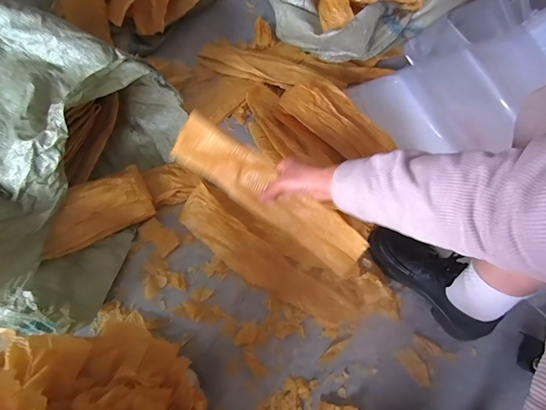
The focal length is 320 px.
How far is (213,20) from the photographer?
77.9 cm

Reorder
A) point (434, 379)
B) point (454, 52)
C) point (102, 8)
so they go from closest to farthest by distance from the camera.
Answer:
point (434, 379)
point (102, 8)
point (454, 52)

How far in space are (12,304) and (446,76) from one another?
88.3cm

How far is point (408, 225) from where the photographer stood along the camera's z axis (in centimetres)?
36.4

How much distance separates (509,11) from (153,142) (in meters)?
0.895

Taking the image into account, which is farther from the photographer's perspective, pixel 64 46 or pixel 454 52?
pixel 454 52

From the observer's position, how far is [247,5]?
31.08 inches

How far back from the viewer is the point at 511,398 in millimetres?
559

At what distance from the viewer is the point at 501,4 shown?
77.1 centimetres

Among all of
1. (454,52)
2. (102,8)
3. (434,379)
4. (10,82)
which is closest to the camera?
(10,82)

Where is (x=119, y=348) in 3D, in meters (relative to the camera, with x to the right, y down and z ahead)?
(-0.200, 0.186, 0.416)

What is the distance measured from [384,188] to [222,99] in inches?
18.06

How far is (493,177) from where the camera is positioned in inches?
11.37

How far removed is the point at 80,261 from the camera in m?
0.578

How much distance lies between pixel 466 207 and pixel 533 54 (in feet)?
2.270

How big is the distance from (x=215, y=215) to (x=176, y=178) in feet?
0.367

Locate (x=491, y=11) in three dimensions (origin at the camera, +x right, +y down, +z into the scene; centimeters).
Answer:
(53.2, -47.0, 77.8)

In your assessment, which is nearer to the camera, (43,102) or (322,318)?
(43,102)

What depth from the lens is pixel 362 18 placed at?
2.040ft

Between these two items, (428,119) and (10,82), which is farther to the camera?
(428,119)

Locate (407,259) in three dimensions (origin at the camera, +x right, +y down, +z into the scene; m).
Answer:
(0.239, 0.097, 0.566)

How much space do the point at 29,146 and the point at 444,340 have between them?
74.4 cm

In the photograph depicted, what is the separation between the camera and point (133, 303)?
562mm
